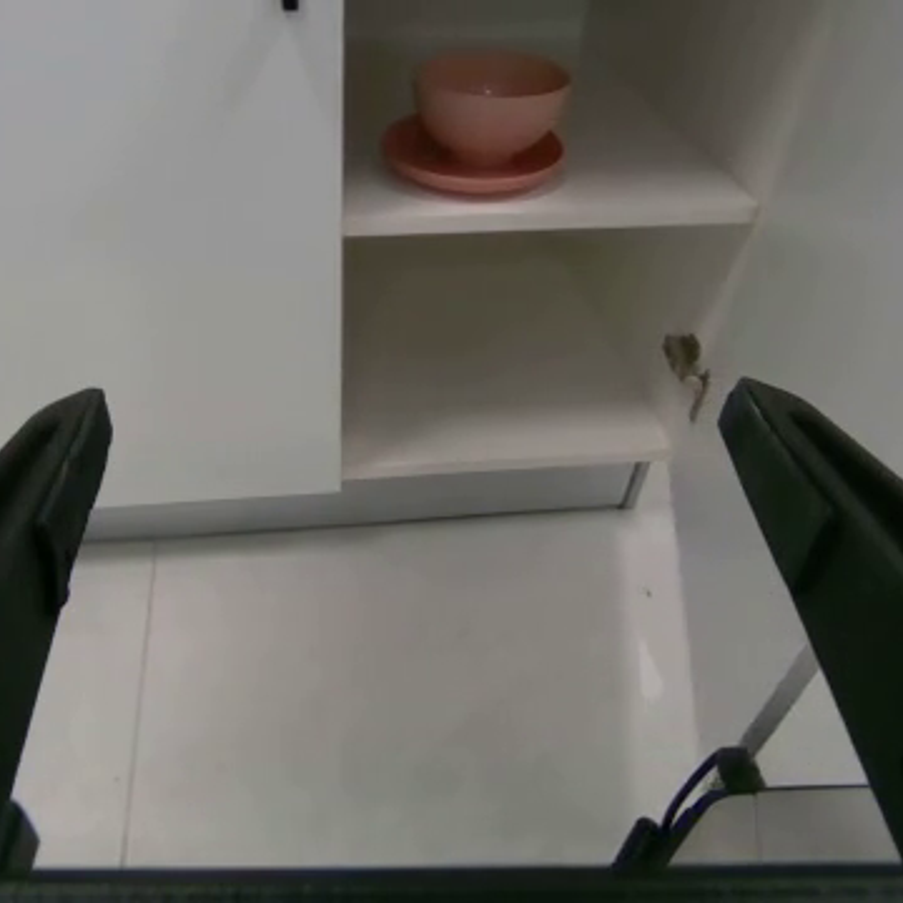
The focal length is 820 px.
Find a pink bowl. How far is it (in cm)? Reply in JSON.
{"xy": [480, 124], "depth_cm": 72.1}
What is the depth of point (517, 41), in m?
1.09
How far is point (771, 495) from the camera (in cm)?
11.6
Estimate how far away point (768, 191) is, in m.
0.71
